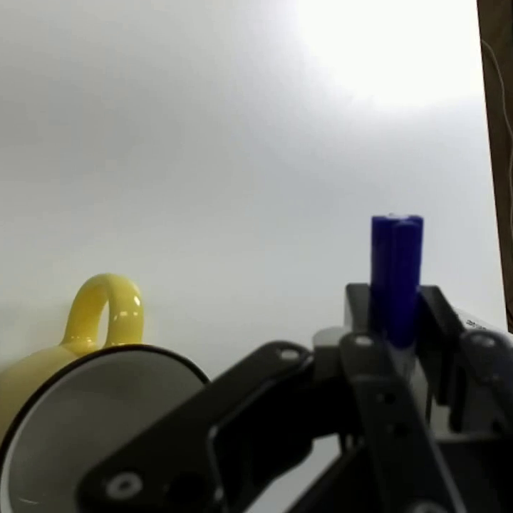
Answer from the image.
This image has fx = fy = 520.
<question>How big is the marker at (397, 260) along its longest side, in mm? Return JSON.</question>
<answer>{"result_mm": 37}</answer>
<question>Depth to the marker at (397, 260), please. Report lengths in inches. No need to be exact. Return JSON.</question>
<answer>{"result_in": 6}</answer>
